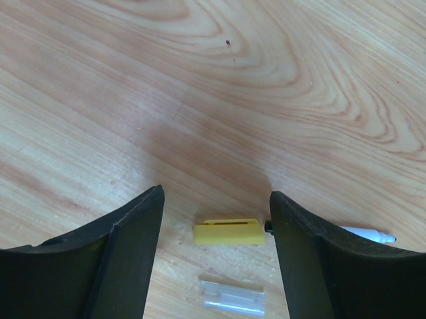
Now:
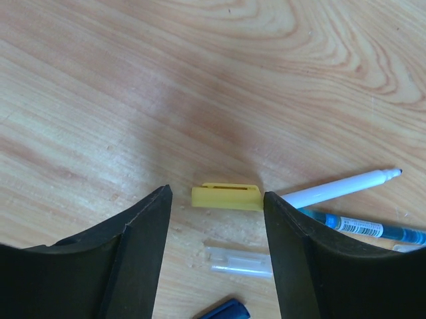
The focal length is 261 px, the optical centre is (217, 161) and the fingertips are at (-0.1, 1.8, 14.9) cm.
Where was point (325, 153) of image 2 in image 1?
[323, 197]
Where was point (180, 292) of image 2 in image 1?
out of view
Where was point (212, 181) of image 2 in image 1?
[213, 218]
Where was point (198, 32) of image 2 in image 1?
[204, 78]
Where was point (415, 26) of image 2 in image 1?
[415, 80]
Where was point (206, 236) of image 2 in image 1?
[201, 271]
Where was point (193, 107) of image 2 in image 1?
[195, 148]
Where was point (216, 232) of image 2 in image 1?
[211, 268]
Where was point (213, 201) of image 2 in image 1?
[212, 237]
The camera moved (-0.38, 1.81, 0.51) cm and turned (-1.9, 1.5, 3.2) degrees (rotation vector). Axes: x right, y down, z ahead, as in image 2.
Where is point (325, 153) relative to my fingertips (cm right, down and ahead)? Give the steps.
Match in image 1: (323, 197)
Lens distortion: small
With the camera's turn undone = (323, 197) rotated by (1.9, -1.5, -3.2) degrees = (316, 182)
Disparity in y = 182 − 153 = 29 px
Pixels from centre = 182 − 161 = 21 px
Depth = (focal length × move down − pixels from centre × move ahead) ÷ disparity = (261 × 1.81 − 21 × 0.51) ÷ 29 = (472.41 − 10.71) ÷ 29 = 461.7 ÷ 29 = 15.9 cm
Right of the camera = (x − centre x) × depth ÷ focal length = (325 − 217) × 15.9 ÷ 261 = 6.6 cm
Down from the camera = (y − centre y) × depth ÷ focal length = (153 − 161) × 15.9 ÷ 261 = -0.5 cm
Offset = (right, down, depth) − fingertips = (6.6, -0.5, 15.9) − (-0.1, 1.8, 14.9) = (6.7, -2.3, 1.0) cm
Between the fingers? no
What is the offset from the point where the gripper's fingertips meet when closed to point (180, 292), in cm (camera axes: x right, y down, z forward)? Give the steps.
Match in image 1: out of view, so can't triangulate
Depth ≈ 16.8 cm
Right of the camera = (x − centre x) × depth ÷ focal length = (180 − 217) × 16.8 ÷ 261 = -2.4 cm
Down from the camera = (y − centre y) × depth ÷ focal length = (292 − 161) × 16.8 ÷ 261 = 8.4 cm
Offset = (right, down, depth) − fingertips = (-2.4, 8.4, 16.8) − (-0.1, 1.8, 14.9) = (-2.3, 6.6, 1.9) cm
Between the fingers? no
